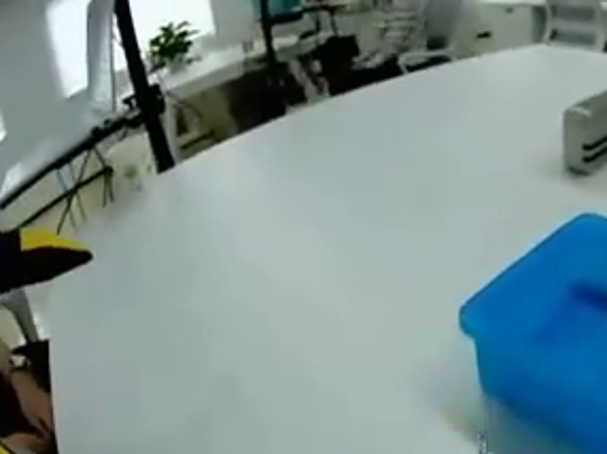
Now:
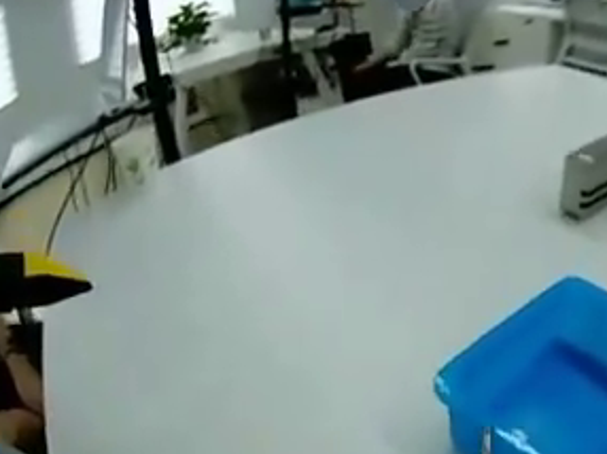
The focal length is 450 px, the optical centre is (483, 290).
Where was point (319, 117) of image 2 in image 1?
[310, 111]
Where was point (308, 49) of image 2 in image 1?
[293, 57]
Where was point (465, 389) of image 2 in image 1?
[491, 322]
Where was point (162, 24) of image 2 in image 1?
[144, 49]
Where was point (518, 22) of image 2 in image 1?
[499, 12]
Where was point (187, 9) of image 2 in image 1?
[168, 30]
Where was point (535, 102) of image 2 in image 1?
[526, 77]
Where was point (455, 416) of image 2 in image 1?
[481, 351]
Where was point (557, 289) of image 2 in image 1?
[573, 225]
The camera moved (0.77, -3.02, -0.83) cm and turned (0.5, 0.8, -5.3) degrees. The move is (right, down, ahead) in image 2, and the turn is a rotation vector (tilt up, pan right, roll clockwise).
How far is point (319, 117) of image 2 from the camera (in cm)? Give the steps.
Same point in image 1: (310, 111)
Lens distortion: too large to triangulate
Depth ≈ 68.1 cm
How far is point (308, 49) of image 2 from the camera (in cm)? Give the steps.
Same point in image 1: (293, 57)
Lens distortion: too large to triangulate
Depth ≈ 180.7 cm
